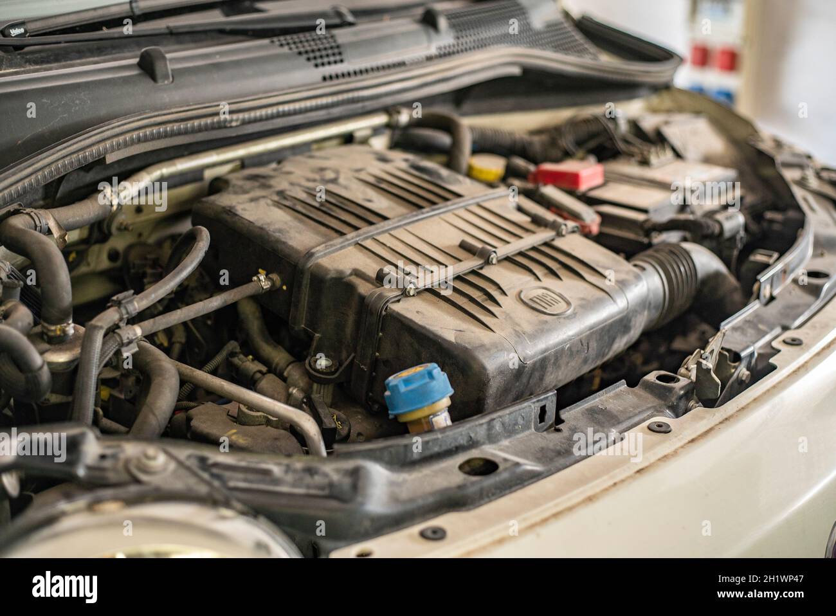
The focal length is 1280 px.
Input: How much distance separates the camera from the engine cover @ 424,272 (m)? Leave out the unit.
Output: 1.28
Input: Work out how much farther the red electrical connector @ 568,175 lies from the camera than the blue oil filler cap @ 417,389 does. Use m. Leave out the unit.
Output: 0.47
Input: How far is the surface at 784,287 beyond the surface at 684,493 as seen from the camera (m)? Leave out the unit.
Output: 0.32
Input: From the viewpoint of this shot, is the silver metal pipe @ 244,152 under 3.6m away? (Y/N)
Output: Y.
